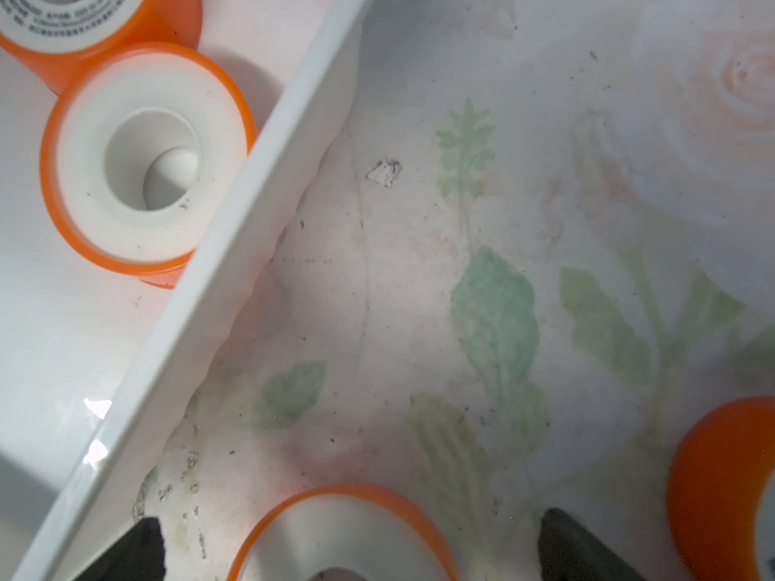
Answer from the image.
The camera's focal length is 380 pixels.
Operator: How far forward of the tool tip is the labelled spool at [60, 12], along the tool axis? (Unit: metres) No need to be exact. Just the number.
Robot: 0.09
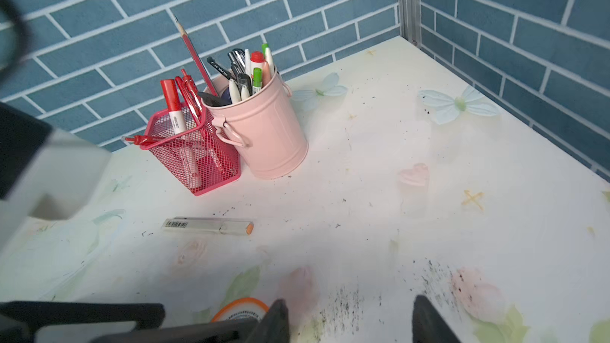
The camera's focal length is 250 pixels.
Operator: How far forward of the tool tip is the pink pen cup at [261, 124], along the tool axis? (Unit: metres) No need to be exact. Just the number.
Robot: 0.22
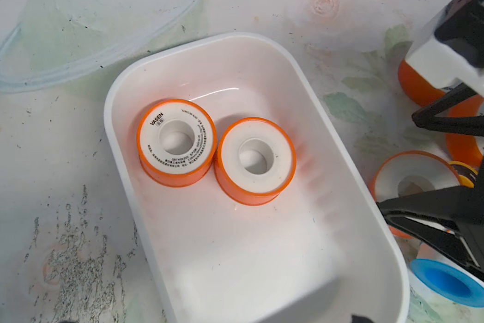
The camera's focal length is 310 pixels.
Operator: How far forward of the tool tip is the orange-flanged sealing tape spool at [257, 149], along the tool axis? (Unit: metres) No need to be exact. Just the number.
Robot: 0.19
